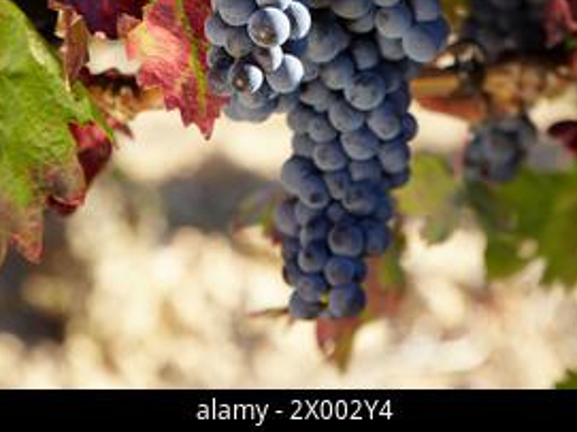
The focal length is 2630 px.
Quick check: width of the small grape bunch at (x=499, y=147)?
=> 3 centimetres.
Determine the length of the small grape bunch at (x=499, y=147).
=> 4 centimetres.
How far do you reckon the grape cluster at (x=354, y=118) is from the small grape bunch at (x=499, y=147)?
=> 28 centimetres.
How far is the green leaf at (x=539, y=224) from where the picture was taken?
=> 150 centimetres.
Out of the grape cluster at (x=354, y=118) and the small grape bunch at (x=499, y=147), which one is the farther away?
=> The small grape bunch.
